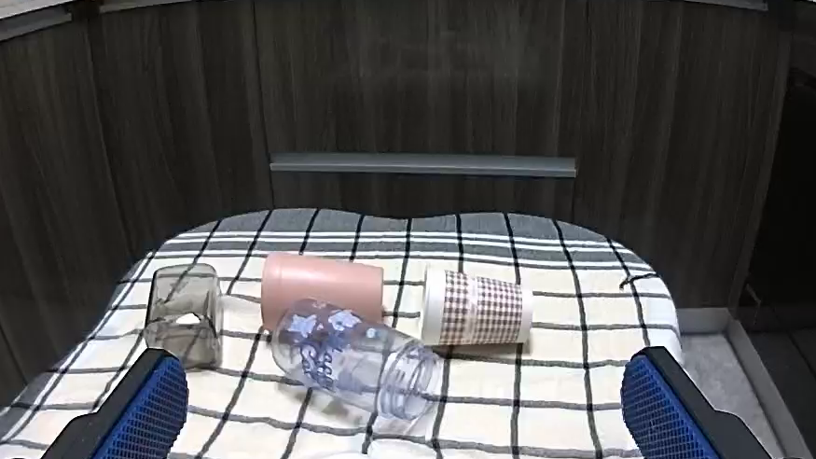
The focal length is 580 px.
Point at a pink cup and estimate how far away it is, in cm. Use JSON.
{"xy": [289, 276], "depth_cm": 49.8}
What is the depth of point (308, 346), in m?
0.422
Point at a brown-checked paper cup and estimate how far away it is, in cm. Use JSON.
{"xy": [465, 310], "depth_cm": 47.5}
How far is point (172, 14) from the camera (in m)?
1.014
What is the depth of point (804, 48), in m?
0.824
